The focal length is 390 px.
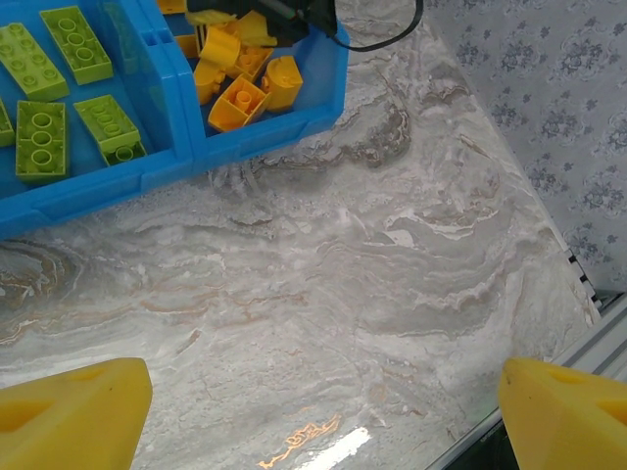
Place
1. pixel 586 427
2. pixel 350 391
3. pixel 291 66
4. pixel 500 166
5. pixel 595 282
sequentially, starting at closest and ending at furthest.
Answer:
pixel 586 427, pixel 350 391, pixel 291 66, pixel 500 166, pixel 595 282

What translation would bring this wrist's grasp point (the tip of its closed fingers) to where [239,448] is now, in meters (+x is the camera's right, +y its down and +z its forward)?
(-0.063, 0.133, 0.208)

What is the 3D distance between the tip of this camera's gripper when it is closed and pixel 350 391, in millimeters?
276

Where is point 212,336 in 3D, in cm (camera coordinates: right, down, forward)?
(-8.8, 8.4, 31.9)

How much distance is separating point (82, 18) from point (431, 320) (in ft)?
1.421

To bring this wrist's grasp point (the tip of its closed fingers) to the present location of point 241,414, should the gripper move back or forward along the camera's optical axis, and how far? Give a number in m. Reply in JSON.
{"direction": "forward", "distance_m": 0.216}

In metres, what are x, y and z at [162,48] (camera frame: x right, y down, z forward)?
(-0.106, -0.127, 0.259)

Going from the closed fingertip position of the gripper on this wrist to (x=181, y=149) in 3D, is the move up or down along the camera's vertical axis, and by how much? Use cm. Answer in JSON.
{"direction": "up", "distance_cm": 10.1}

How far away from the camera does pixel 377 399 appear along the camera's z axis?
13.87 inches

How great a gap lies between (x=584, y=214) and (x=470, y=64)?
28.9cm

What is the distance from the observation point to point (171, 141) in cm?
28.8

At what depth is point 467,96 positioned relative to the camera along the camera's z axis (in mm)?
530

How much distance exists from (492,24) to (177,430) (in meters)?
0.646

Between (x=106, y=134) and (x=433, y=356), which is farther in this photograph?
(x=433, y=356)

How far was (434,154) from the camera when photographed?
0.473m

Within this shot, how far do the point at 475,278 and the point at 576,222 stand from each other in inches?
9.57

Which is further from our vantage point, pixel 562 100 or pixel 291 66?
pixel 562 100

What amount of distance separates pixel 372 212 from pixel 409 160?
9.2 cm

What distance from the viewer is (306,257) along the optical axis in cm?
37.1

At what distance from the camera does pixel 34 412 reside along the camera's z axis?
0.231 feet

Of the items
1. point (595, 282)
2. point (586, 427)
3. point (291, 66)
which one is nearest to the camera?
point (586, 427)

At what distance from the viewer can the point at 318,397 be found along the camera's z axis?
0.334 m

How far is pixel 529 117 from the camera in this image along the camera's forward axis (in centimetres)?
56.4

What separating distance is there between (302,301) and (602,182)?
0.448 m

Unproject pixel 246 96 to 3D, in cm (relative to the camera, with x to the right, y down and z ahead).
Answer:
(-6.6, -12.8, 35.3)

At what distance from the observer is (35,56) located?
1.036ft

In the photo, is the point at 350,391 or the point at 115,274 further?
the point at 350,391
